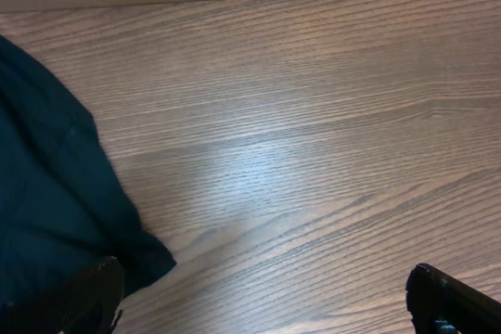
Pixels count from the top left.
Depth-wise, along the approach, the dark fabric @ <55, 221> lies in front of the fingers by 15.7 cm.
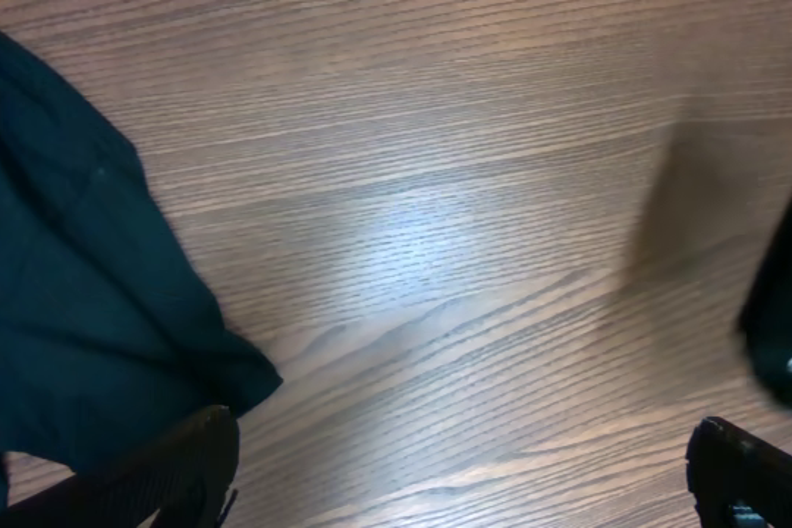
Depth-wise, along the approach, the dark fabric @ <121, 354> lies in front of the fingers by 15.4 cm.
